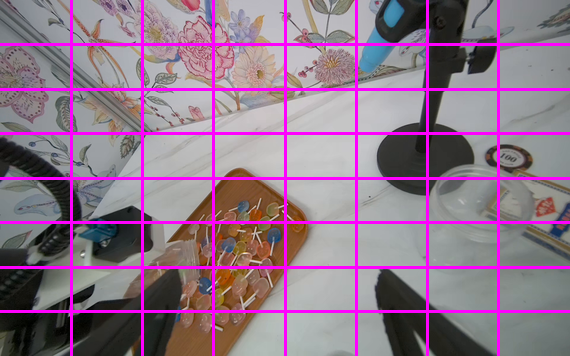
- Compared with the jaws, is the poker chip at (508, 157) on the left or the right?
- right
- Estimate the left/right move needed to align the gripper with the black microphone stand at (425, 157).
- right 19.8 centimetres
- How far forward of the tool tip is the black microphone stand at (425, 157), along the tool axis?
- roughly 18.9 centimetres
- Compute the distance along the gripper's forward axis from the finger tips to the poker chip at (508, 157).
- roughly 16.6 centimetres
